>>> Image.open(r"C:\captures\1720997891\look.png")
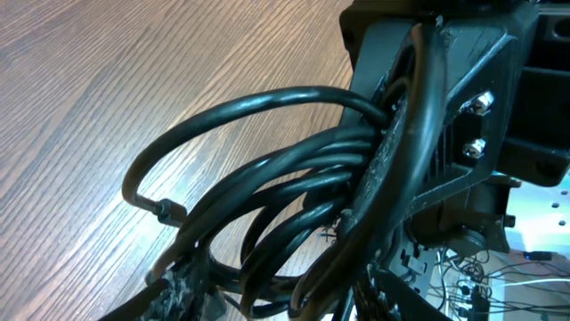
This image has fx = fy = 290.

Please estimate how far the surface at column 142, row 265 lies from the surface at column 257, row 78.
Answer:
31.1 centimeters
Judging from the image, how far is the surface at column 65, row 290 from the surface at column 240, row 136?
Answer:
27.1 centimeters
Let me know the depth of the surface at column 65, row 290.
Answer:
31.0 centimeters
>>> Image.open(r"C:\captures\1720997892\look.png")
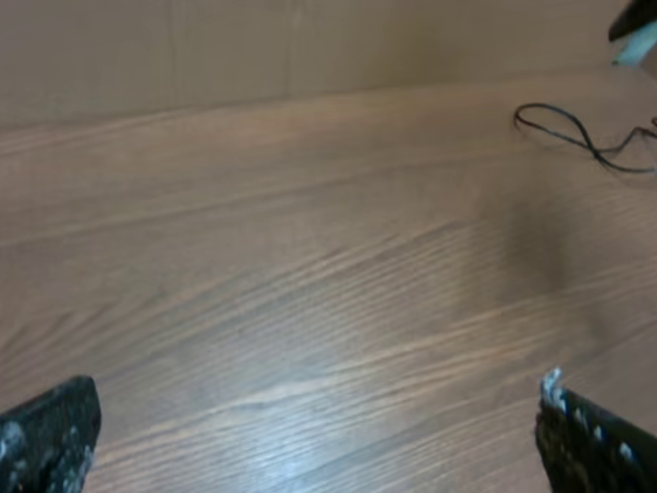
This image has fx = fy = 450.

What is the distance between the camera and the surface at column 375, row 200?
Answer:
53.5 centimeters
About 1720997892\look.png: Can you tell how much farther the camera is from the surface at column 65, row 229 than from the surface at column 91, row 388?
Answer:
34.6 centimeters
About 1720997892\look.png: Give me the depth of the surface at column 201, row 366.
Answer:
38.4 centimeters
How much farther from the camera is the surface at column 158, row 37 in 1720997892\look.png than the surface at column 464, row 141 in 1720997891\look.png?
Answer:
38.1 centimeters
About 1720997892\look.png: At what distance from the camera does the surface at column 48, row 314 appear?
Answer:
38.6 centimeters
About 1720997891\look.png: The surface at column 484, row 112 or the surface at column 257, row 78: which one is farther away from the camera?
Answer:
the surface at column 257, row 78
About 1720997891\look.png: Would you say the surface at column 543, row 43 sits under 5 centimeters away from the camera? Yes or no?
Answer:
no
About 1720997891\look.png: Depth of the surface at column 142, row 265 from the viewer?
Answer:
33.9 centimeters
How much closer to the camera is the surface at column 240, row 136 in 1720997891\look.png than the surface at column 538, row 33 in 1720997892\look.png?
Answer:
28.8 centimeters
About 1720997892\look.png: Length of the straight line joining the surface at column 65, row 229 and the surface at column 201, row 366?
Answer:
20.0 centimeters
